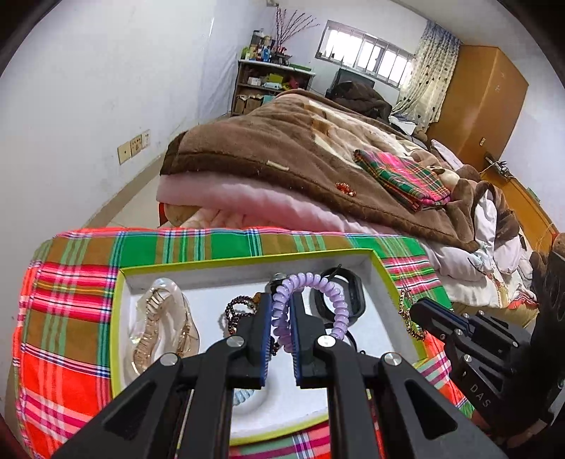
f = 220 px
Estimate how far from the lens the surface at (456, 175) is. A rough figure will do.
about 67 centimeters

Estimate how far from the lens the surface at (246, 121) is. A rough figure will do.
about 44 centimeters

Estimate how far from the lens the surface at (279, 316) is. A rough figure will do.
about 12 centimeters

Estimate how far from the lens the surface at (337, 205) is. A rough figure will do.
about 39 centimeters

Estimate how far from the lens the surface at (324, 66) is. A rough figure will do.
about 173 centimeters

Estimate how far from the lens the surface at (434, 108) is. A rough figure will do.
about 161 centimeters

